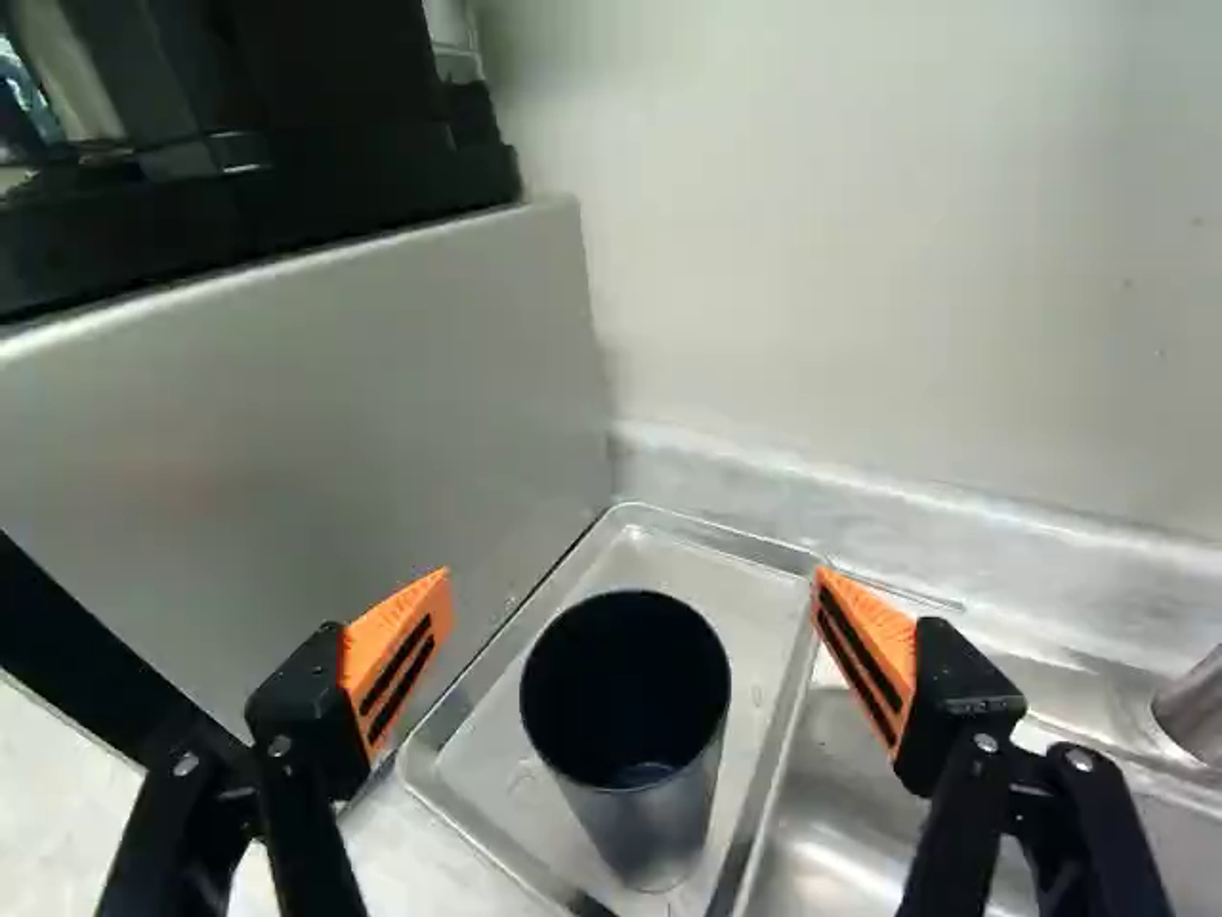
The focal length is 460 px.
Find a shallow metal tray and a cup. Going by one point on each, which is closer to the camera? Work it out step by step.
Shallow metal tray: pixel (480, 774), depth ≈ 31.6 cm
Cup: pixel (650, 824), depth ≈ 17.9 cm
Comparison: 17.9 < 31.6
Closer to the camera: cup
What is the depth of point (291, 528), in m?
0.220
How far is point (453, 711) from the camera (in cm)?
34.1
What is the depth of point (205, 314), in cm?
17.4
